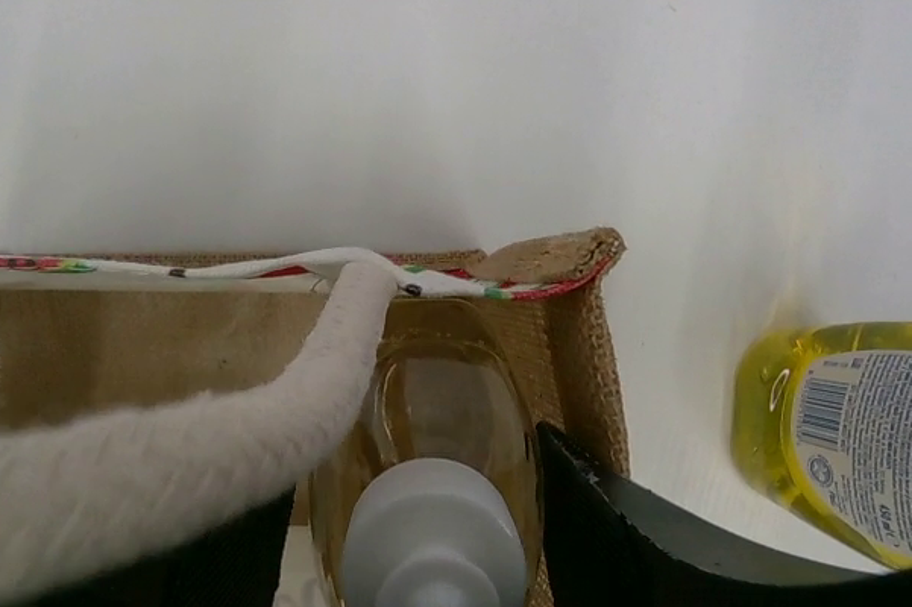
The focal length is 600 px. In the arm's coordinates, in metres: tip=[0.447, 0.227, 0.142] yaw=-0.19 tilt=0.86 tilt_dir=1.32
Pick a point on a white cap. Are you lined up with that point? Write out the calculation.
White cap: at (434, 568)
Where the gripper would land if lowered vertically: (411, 430)
Gap right in the image ≈ 0.000 m
Gap up in the image ≈ -0.008 m
Image right, in the arm's axes = (cos(yaw), sin(yaw)) = (cos(-0.19), sin(-0.19)) = (0.982, -0.189)
Image up, in the arm's axes = (-sin(yaw), cos(yaw)) = (0.189, 0.982)
Move = gap right · image right + gap up · image up = 0.000 · (0.982, -0.189) + (-0.008) · (0.189, 0.982) = (-0.002, -0.008) m
New position = tip + move = (0.447, 0.227) + (-0.002, -0.008) = (0.445, 0.219) m
Distance to move = √((-0.002)² + (-0.008)²) = 0.008 m
Lined up (within 0.02 m)? 0.008 < 0.02, so yes
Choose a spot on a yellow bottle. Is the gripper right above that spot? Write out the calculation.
Yellow bottle: at (823, 398)
Where the gripper would land if lowered vertically: (411, 430)
Gap right in the image ≈ 0.172 m
Gap up in the image ≈ 0.000 m
Image right, in the arm's axes = (cos(yaw), sin(yaw)) = (cos(-0.19), sin(-0.19)) = (0.982, -0.189)
Image up, in the arm's axes = (-sin(yaw), cos(yaw)) = (0.189, 0.982)
Move = gap right · image right + gap up · image up = 0.172 · (0.982, -0.189) + 0.000 · (0.189, 0.982) = (0.169, -0.033) m
New position = tip + move = (0.447, 0.227) + (0.169, -0.033) = (0.616, 0.194) m
Distance to move = √(0.169² + (-0.033)²) = 0.172 m
Lined up (within 0.02 m)? 0.172 ≥ 0.02, so no
